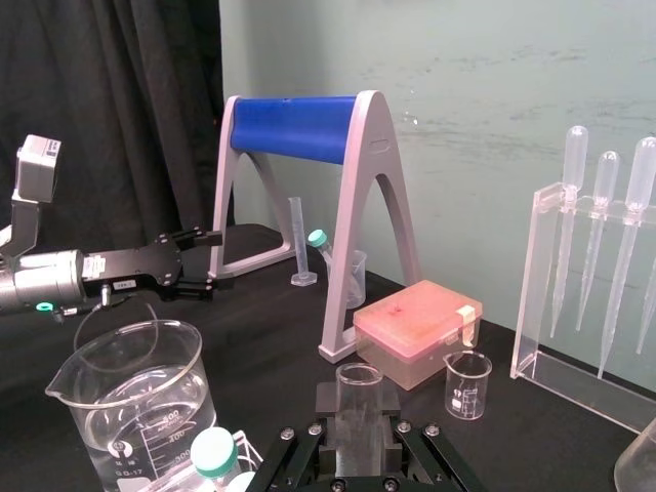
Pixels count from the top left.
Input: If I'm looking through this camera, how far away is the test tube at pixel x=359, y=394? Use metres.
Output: 0.150
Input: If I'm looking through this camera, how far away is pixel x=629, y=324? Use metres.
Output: 0.595
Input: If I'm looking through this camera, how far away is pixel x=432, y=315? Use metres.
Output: 0.420
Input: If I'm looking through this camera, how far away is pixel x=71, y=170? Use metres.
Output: 1.073
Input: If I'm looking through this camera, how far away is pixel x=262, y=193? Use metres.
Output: 1.371
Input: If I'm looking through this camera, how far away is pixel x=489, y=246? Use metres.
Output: 0.770
